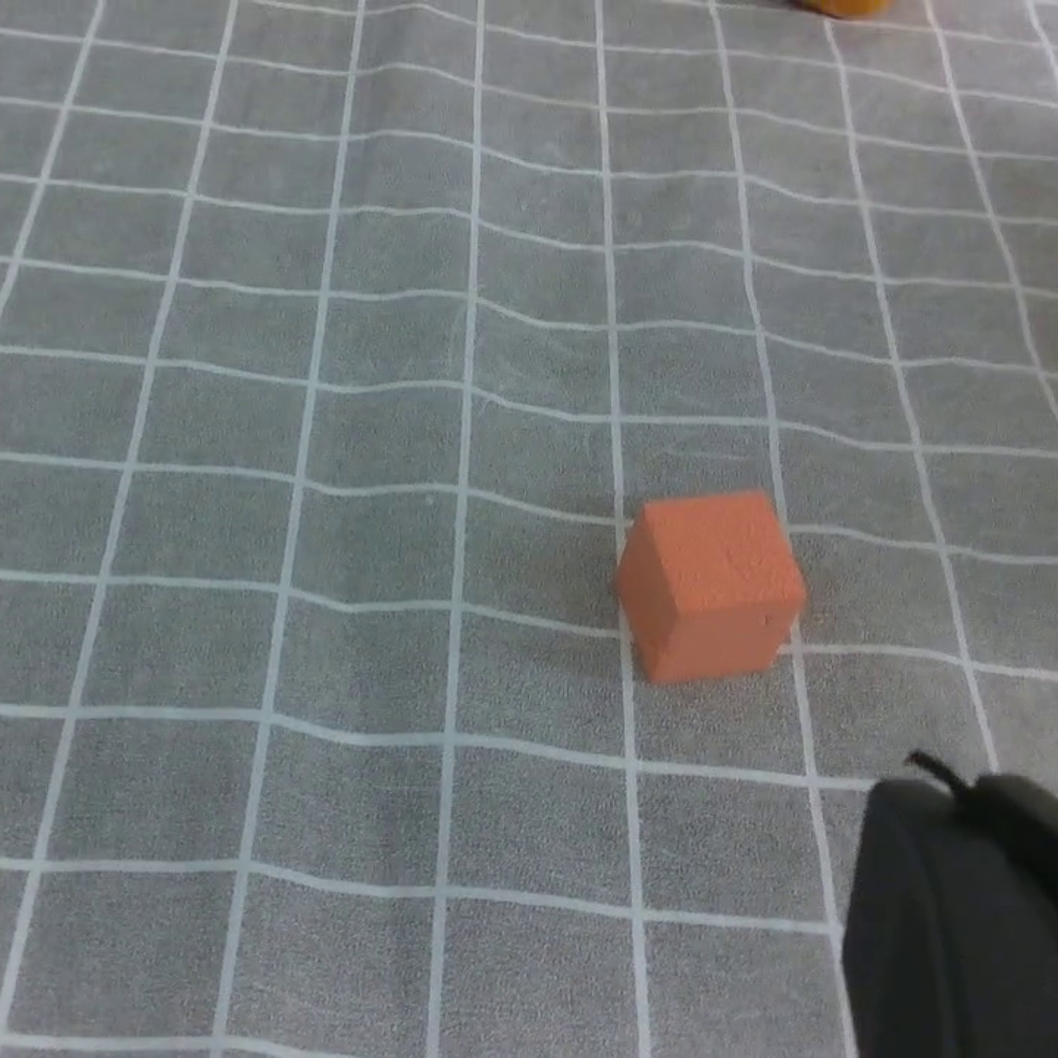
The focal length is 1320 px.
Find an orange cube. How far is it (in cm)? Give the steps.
Pixel: (711, 589)
Edge pixels: (695, 496), (724, 675)
Apparent size = √((724 − 695)² + (675 − 496)²) = 181 px
Real size ≈ 4.9 cm
Depth = focal length × real size / apparent size = 1320 × 4.9 / 181 = 35.7 cm
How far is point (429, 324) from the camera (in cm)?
42.0
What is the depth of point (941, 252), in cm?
47.7
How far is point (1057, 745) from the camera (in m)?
0.36
